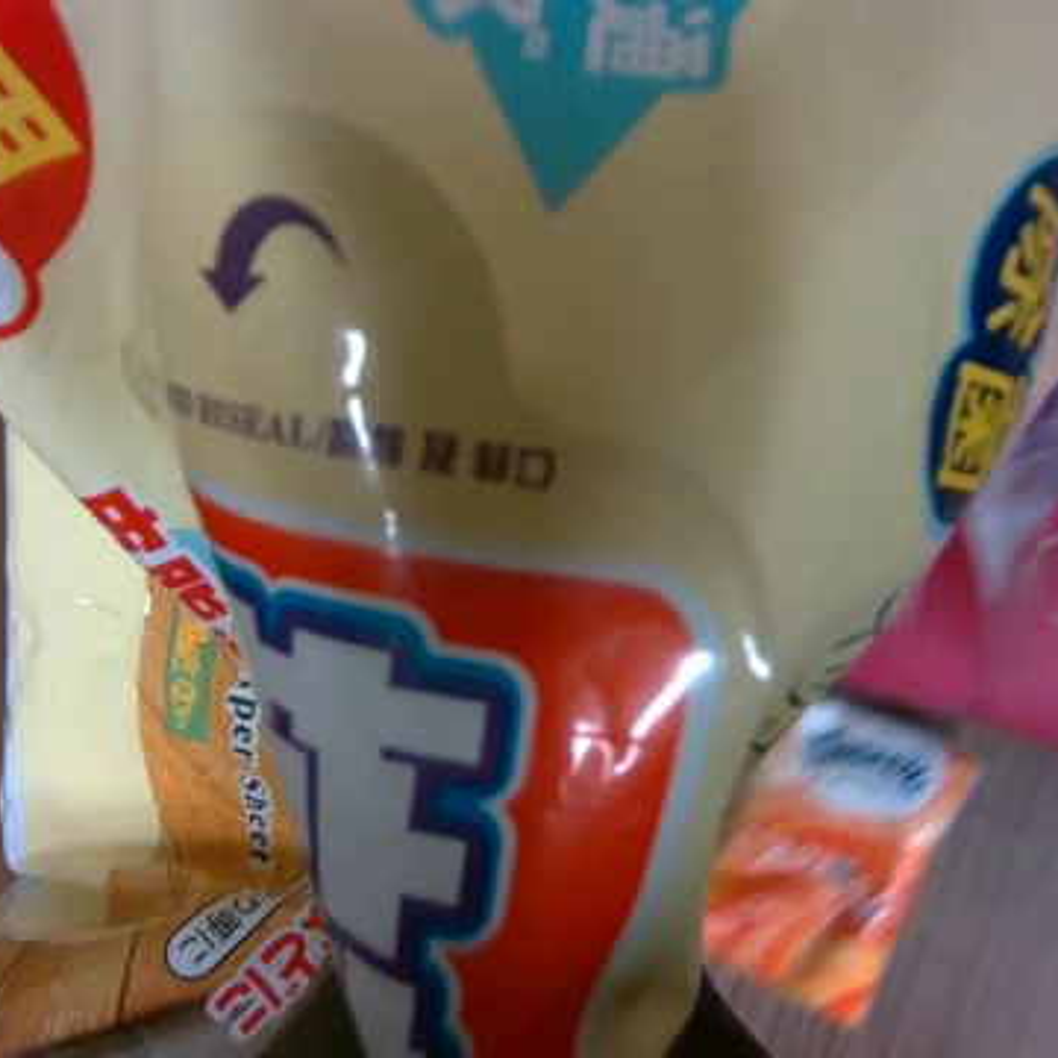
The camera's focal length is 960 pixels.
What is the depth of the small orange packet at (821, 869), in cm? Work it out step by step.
Real size ~ 7.5 cm
Edge pixels: (766, 986), (893, 717)
Size in pixels = sqrt((893 - 766)**2 + (986 - 717)**2) = 297 px
Depth = focal length * real size / size in pixels = 960 * 7.5 / 297 = 24.2 cm
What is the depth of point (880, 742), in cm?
22.5
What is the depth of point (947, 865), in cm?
25.5
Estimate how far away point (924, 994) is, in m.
0.258
